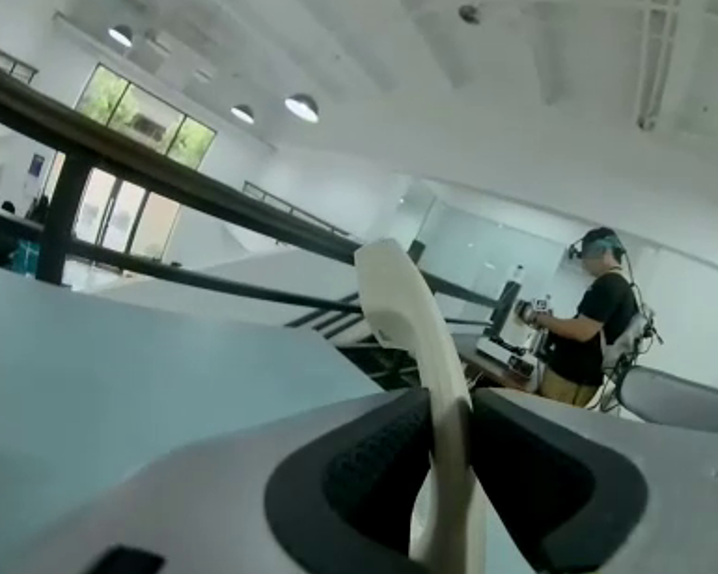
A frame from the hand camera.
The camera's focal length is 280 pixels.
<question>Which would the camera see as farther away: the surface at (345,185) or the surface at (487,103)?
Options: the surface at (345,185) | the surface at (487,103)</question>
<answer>the surface at (345,185)</answer>
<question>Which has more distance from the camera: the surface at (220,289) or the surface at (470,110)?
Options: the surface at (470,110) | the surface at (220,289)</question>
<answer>the surface at (470,110)</answer>
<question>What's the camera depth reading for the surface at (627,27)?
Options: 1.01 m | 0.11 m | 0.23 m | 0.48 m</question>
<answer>1.01 m</answer>
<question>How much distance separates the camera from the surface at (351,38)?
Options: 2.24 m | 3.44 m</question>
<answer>3.44 m</answer>
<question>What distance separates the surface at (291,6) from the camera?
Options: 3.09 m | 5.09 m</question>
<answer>3.09 m</answer>
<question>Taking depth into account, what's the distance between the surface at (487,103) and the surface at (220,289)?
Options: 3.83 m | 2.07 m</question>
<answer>3.83 m</answer>
